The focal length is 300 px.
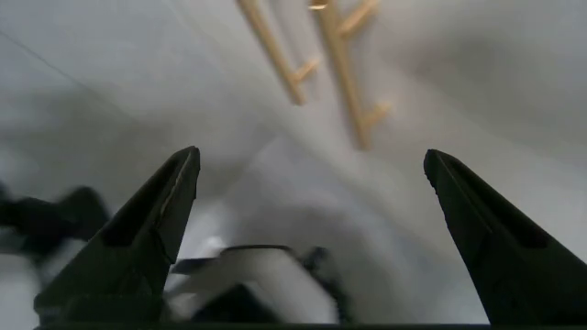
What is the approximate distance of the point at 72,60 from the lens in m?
0.474

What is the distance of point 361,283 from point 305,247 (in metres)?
0.163

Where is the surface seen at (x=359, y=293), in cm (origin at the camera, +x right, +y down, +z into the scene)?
(15.5, 29.7, 68.6)

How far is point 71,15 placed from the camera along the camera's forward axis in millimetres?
434

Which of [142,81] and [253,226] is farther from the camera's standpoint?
[253,226]

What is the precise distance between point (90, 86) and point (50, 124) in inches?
3.80

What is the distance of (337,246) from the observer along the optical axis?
2.435ft

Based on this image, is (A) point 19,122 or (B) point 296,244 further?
(B) point 296,244

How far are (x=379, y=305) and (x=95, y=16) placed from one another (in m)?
0.763

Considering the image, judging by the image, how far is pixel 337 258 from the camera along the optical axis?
0.733 metres

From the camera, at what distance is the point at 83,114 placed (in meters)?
0.545

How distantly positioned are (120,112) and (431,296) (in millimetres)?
745

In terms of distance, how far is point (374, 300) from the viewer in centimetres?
67.0

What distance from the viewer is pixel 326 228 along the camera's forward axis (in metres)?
0.767

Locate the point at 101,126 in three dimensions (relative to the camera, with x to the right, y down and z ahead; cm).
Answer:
(-37.2, -7.4, 57.7)

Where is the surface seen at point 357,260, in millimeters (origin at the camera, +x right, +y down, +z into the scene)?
(154, 230, 713)

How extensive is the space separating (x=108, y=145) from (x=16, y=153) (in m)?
0.140

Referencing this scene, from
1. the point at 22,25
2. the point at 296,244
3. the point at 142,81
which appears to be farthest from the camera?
the point at 296,244

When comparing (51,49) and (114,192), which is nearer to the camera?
(51,49)

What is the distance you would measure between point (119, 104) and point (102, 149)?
104mm

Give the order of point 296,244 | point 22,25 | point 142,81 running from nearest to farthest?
point 22,25
point 142,81
point 296,244

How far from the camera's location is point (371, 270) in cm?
69.4

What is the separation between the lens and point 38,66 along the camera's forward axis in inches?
18.28
